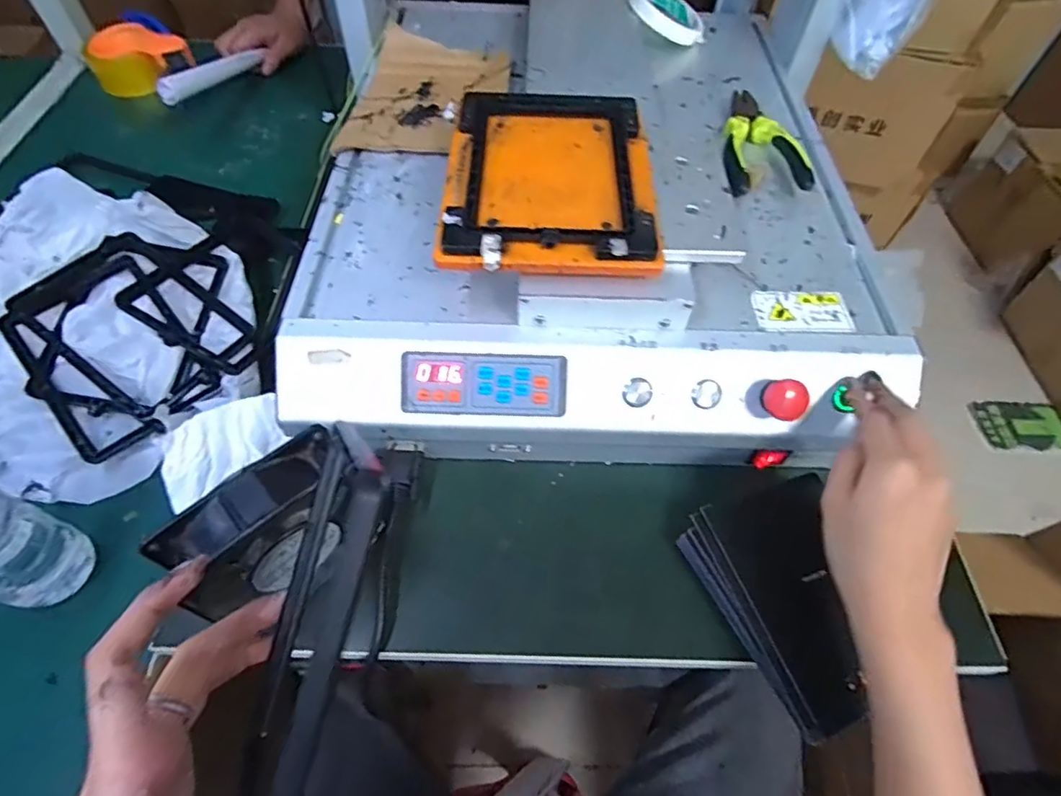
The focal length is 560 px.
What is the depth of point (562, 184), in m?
0.41
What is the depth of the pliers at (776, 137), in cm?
52.1
